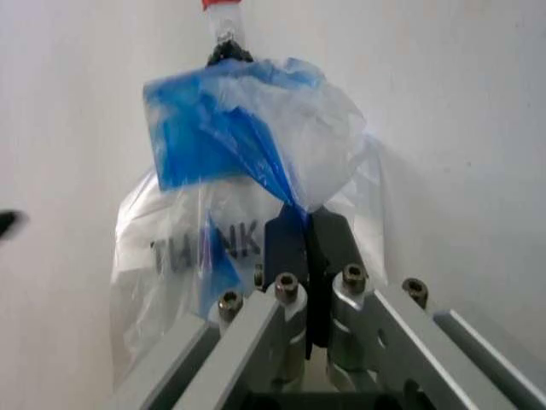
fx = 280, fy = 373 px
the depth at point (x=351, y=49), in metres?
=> Point (x=351, y=49) is at a depth of 0.290 m.
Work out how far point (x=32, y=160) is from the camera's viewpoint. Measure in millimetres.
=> The camera sees point (x=32, y=160) at a depth of 515 mm.
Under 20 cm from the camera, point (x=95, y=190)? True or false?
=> False.
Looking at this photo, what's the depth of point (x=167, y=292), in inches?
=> The depth of point (x=167, y=292) is 13.2 in.
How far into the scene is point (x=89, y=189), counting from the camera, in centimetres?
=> The distance from the camera to point (x=89, y=189) is 46.9 cm.
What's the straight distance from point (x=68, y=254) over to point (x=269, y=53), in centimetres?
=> The 3D distance between point (x=68, y=254) and point (x=269, y=53) comes to 46.4 cm.
